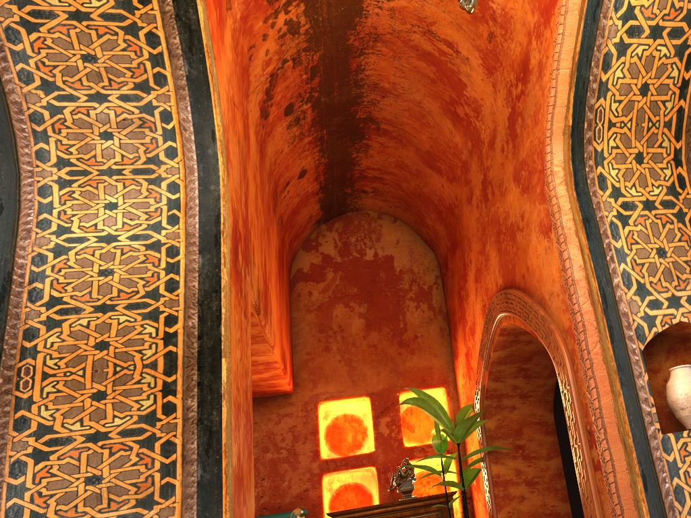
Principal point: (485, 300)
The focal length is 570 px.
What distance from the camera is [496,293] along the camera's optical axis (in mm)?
5506

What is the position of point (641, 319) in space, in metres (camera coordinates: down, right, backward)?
(0.12, 0.98, -3.56)

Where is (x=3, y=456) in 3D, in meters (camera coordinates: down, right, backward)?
(0.71, -2.17, -2.61)

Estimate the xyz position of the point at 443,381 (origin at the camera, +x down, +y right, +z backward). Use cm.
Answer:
(108, -52, -764)

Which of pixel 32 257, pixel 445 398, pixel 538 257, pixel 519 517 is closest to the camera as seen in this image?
pixel 32 257

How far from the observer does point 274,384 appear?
6.52 metres

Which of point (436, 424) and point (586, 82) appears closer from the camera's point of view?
point (586, 82)

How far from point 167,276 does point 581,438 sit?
2.63 metres

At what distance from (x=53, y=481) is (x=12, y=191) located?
5.04 ft

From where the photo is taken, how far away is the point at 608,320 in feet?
11.5

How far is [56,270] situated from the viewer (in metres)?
2.93

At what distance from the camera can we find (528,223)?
4514mm

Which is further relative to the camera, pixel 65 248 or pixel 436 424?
pixel 436 424

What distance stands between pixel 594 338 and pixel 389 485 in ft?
14.8

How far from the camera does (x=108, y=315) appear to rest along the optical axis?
2908mm

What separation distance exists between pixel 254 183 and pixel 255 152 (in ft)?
1.08

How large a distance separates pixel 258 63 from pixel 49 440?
10.0 ft

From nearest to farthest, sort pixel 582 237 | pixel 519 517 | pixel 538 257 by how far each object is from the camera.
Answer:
pixel 582 237
pixel 538 257
pixel 519 517

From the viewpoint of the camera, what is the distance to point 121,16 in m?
2.90

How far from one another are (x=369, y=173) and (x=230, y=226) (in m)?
4.28

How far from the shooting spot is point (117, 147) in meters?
3.12

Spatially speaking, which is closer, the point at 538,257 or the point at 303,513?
the point at 538,257

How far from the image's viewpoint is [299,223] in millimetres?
7276
